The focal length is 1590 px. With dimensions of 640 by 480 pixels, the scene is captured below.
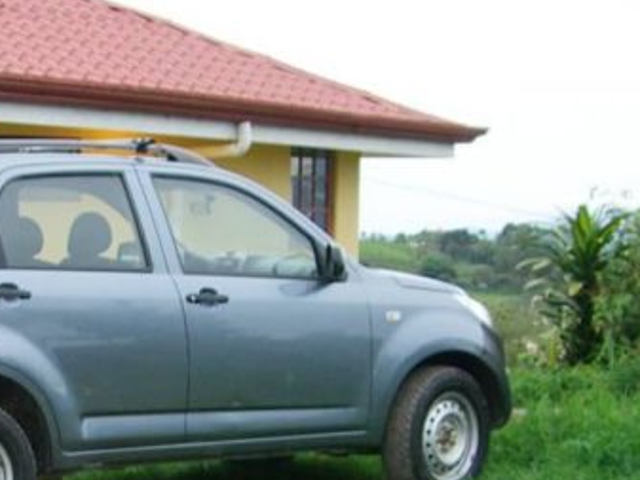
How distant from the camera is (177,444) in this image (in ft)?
25.2

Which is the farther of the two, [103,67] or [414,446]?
[103,67]

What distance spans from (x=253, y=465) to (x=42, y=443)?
8.07ft

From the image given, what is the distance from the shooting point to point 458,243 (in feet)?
82.7

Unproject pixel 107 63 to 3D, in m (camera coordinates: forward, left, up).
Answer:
(14.86, 1.98, 1.66)

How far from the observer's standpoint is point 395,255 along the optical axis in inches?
887

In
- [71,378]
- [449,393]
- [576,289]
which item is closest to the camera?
[71,378]

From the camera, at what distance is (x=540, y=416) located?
33.4ft

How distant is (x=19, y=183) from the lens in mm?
7441

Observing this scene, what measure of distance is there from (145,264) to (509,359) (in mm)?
6285

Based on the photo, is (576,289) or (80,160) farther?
(576,289)

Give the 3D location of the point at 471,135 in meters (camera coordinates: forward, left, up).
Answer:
(18.36, -1.69, 1.17)

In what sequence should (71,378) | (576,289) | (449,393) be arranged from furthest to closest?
(576,289), (449,393), (71,378)

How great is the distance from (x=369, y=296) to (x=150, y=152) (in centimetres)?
139

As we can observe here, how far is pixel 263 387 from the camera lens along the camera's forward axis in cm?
799

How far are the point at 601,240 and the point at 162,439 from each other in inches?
244

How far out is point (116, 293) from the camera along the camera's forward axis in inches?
295

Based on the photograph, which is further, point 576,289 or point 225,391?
point 576,289

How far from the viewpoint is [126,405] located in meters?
7.49

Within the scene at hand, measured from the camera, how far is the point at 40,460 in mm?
7299

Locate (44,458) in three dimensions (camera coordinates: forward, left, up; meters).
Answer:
(7.28, 1.27, -1.01)

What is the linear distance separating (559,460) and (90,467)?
315 centimetres

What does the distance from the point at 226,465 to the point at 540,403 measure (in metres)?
2.37
